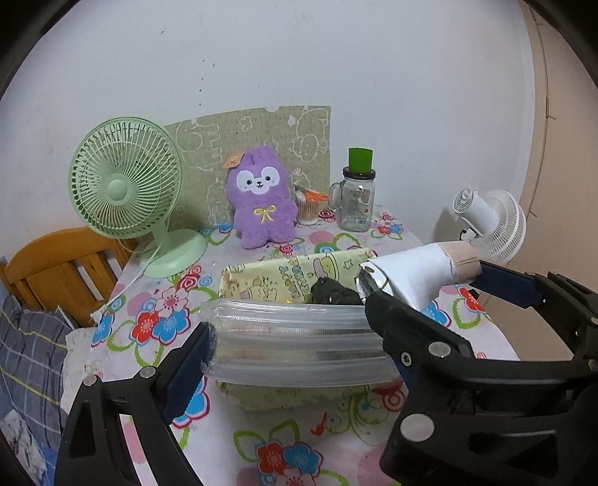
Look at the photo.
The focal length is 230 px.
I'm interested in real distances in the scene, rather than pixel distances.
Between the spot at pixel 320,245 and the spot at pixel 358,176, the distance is 7in.
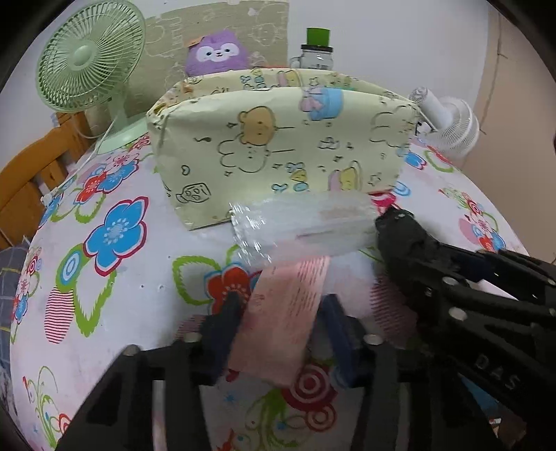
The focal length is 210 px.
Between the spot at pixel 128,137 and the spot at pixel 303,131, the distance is 15in.
